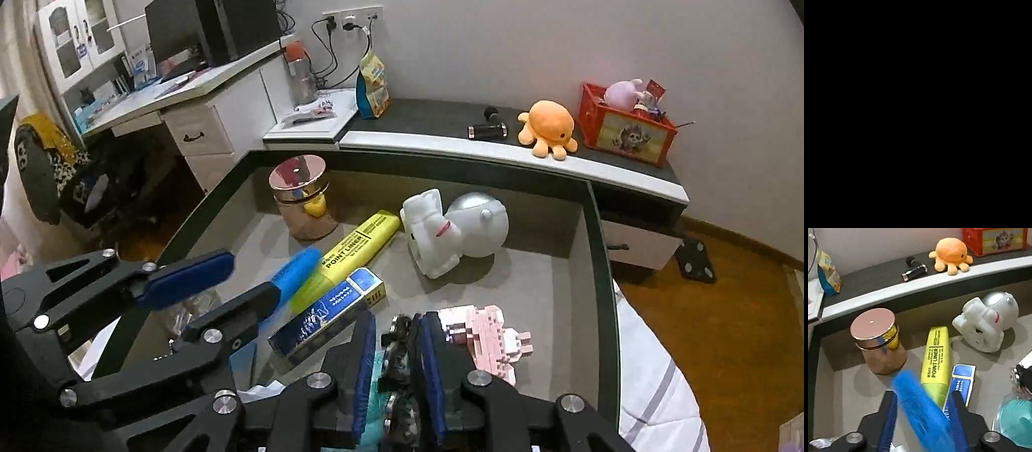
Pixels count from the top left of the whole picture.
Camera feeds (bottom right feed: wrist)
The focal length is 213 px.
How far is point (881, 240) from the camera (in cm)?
102.4
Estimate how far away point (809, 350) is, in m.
0.183
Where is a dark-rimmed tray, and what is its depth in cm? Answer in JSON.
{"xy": [809, 365], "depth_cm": 17.7}
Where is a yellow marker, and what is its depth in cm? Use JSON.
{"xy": [935, 363], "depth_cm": 19.6}
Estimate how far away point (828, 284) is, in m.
0.930
